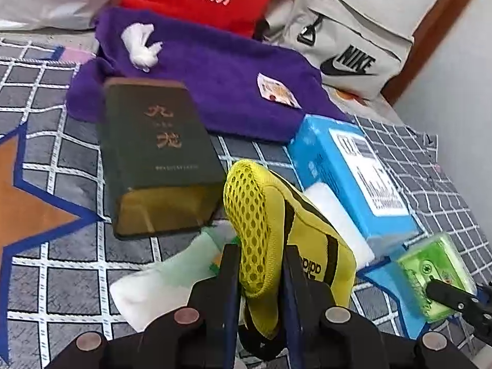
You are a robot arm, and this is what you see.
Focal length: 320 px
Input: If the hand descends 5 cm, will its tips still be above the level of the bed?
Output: Yep
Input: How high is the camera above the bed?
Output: Approximately 21 cm
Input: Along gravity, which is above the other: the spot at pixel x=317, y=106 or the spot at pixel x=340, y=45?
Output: The spot at pixel x=340, y=45
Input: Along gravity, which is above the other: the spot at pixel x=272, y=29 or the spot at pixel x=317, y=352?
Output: The spot at pixel x=317, y=352
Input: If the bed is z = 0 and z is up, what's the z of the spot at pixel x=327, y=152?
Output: Approximately 5 cm
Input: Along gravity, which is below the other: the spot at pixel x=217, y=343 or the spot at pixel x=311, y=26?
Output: The spot at pixel x=311, y=26
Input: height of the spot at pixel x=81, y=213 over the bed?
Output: Approximately 0 cm
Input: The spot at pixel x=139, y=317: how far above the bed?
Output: Approximately 3 cm
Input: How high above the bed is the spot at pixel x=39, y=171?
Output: Approximately 0 cm
